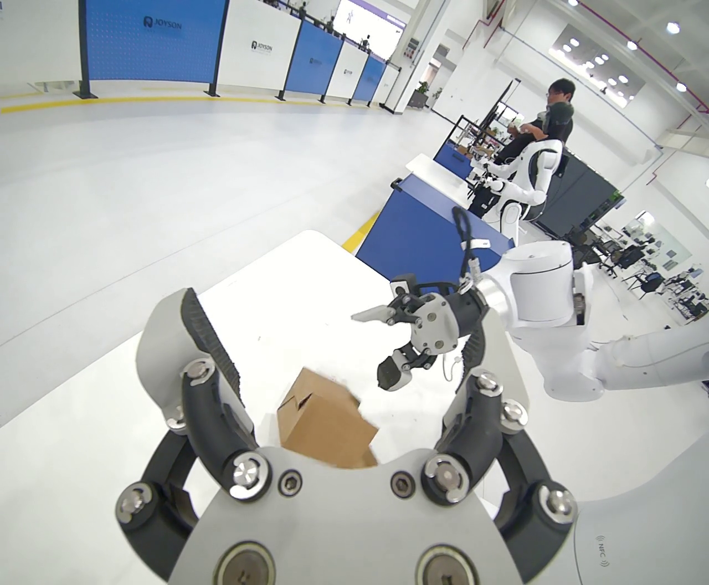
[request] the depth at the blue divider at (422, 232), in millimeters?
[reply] The camera is 1135 millimeters from the blue divider at (422, 232).
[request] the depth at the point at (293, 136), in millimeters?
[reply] The camera is 3197 millimeters from the point at (293, 136).
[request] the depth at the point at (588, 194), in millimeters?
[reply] The camera is 4899 millimeters from the point at (588, 194).
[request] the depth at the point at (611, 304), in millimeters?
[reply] The camera is 4477 millimeters from the point at (611, 304).
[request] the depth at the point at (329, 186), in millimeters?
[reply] The camera is 2716 millimeters from the point at (329, 186).
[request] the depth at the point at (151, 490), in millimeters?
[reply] The camera is 63 millimeters from the point at (151, 490).
